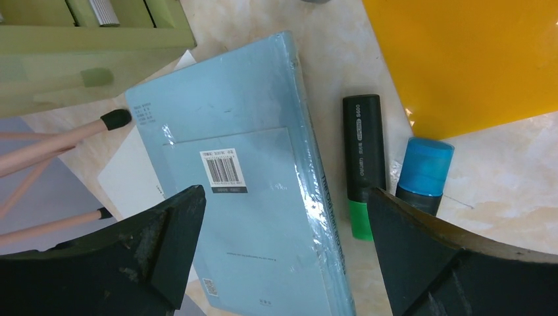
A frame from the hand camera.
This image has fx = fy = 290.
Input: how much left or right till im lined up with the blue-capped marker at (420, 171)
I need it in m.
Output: right by 0.084
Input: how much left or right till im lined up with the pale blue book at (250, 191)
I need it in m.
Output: left by 0.022
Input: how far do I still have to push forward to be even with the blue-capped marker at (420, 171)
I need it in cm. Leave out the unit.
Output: 2.4
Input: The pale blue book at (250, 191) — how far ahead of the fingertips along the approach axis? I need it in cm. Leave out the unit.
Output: 2.5
